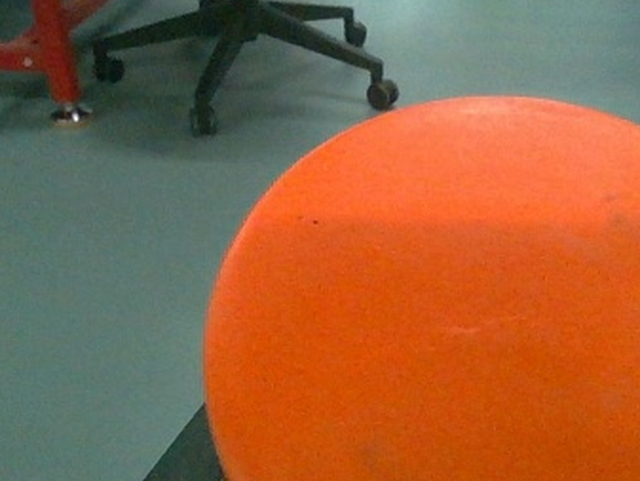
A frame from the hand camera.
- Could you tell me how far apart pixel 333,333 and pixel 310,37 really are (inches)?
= 63.1
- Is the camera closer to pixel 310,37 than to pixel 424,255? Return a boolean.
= False
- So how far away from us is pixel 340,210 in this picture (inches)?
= 2.5
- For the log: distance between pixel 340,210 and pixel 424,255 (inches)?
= 0.3
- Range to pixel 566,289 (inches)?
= 2.4
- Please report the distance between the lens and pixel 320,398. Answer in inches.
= 2.4
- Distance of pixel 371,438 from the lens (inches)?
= 2.4
